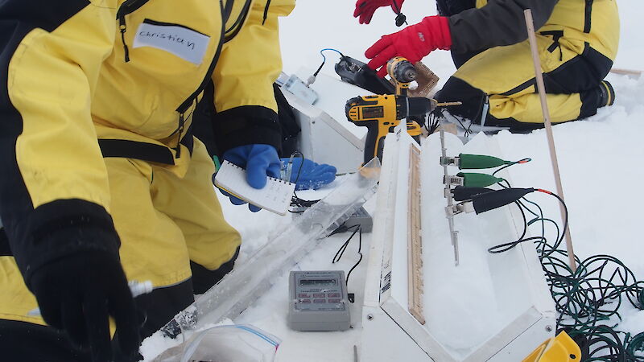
Operator: the blue glove at (x=253, y=166) how wide
Use m.
Robot: around 0.11 metres
Operator: Sanity check: how long is the yellow drill at (x=389, y=109) really in m?
Robot: around 0.23 metres
Operator: how long the spiral notebook is in m?
Robot: around 0.14 metres
Operator: how long the name tag is in m?
Robot: around 0.11 metres
